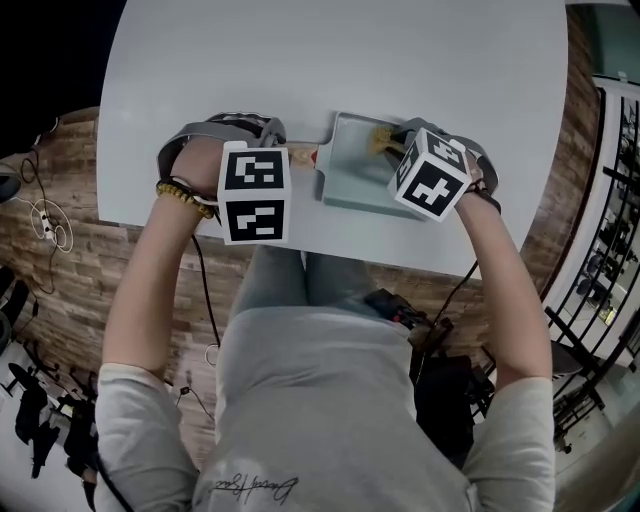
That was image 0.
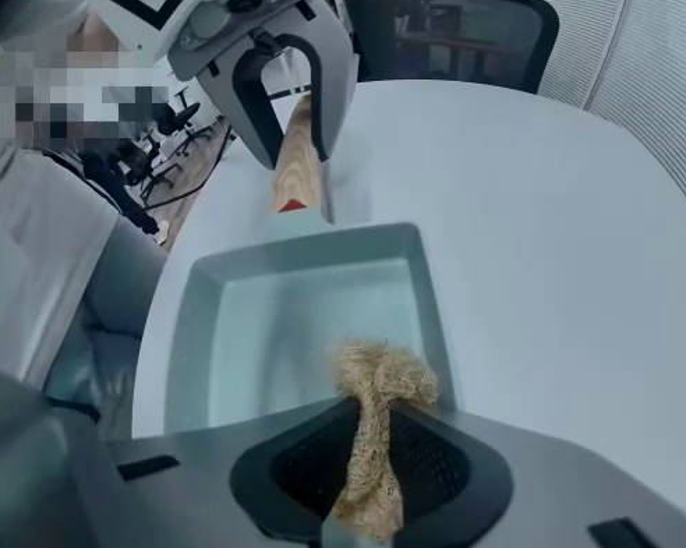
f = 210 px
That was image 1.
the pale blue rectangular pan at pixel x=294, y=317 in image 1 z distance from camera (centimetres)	14
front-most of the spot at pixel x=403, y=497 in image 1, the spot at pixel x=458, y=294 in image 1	spot at pixel x=403, y=497 in image 1
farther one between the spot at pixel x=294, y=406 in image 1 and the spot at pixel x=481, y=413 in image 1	spot at pixel x=294, y=406 in image 1
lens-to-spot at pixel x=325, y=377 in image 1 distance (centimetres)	11
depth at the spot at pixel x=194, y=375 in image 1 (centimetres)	12
